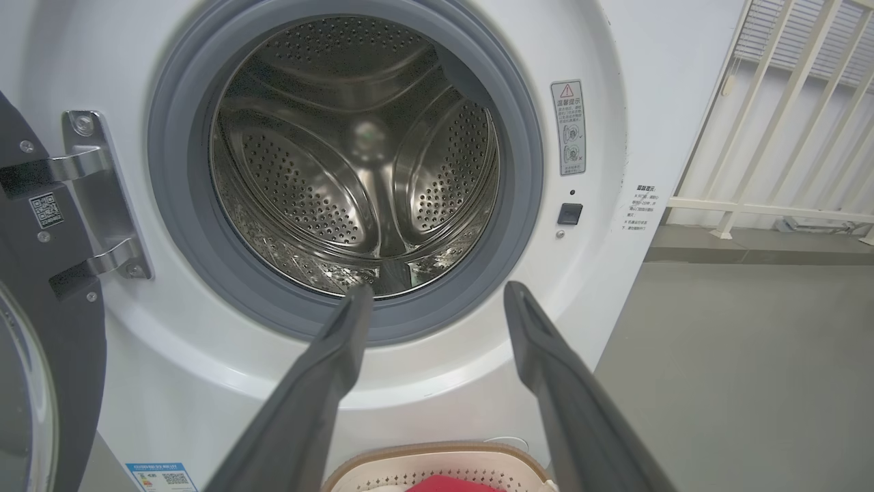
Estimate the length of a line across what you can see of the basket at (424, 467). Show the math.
Actual size ≈ 24.9 cm
Endpoints: (339, 467), (541, 467)
Size in the image = 541 - 339 = 202 px
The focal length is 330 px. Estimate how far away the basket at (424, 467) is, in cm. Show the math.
Depth = focal length × actual size / size in the image = 330 × 24.9 / 202 = 40.7 cm
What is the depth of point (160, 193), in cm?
24.9
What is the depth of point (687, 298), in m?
1.08
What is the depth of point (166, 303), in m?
0.29
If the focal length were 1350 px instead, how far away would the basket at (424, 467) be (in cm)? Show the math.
Depth = focal length × actual size / size in the image = 1350 × 24.9 / 202 = 166.4 cm
